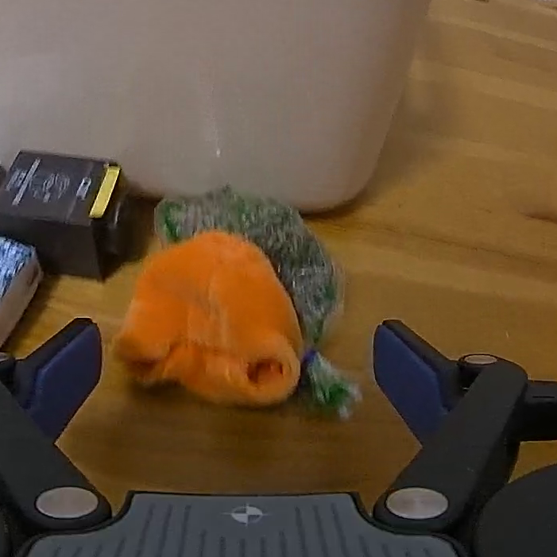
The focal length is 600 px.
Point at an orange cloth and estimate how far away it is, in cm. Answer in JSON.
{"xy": [211, 322], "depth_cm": 16.8}
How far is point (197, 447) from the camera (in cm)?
17.1
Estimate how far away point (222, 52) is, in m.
0.178
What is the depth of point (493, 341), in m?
0.204
